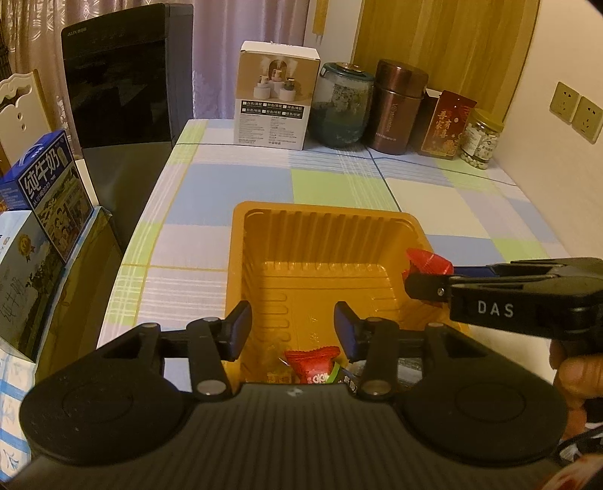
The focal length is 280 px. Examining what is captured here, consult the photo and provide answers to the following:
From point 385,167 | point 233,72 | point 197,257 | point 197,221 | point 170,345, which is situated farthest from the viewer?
point 233,72

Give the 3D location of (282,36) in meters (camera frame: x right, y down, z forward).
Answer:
(-0.053, -0.969, 1.100)

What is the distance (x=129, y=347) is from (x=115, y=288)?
0.234m

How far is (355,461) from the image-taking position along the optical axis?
0.038 meters

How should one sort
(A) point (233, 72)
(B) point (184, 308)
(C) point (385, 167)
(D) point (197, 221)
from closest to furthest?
(B) point (184, 308), (D) point (197, 221), (C) point (385, 167), (A) point (233, 72)

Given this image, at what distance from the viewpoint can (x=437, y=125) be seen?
1.735ft

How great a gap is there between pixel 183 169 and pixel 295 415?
17.43 inches

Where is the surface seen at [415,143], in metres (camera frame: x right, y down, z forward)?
(0.285, -0.222, 0.592)

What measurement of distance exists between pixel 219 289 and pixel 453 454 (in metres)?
0.275

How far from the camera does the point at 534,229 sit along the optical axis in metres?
0.459

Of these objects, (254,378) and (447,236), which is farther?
(447,236)

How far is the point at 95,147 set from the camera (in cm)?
63.4

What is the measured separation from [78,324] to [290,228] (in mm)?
691

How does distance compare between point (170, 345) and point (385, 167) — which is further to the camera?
point (385, 167)

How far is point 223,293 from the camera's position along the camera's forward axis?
0.934ft

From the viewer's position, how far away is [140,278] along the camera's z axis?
27.8cm

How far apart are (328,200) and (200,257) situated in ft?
0.687

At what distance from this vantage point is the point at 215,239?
0.336m

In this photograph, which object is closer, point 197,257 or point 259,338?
point 259,338

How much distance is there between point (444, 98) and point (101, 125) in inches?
33.39

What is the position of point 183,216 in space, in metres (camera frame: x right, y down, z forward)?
(-0.147, -0.029, 0.354)

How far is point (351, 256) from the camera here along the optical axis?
1.085 ft

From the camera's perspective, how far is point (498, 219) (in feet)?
1.508
